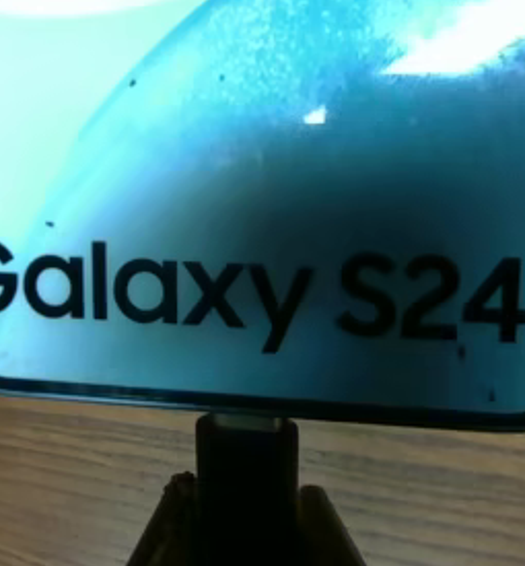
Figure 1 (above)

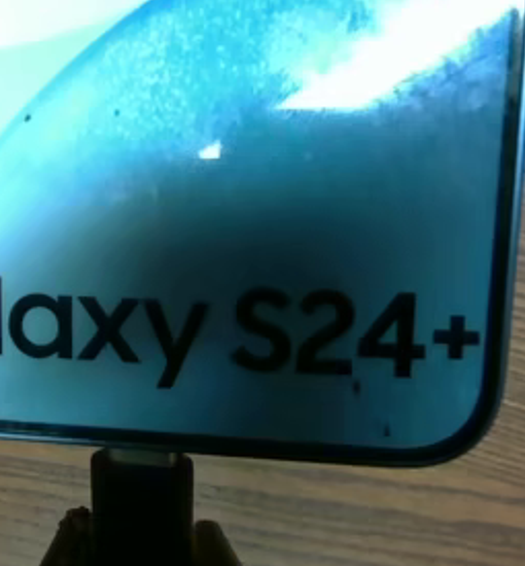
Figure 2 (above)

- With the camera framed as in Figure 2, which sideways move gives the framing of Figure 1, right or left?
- left
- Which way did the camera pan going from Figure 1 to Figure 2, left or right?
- right
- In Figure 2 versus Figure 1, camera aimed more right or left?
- right
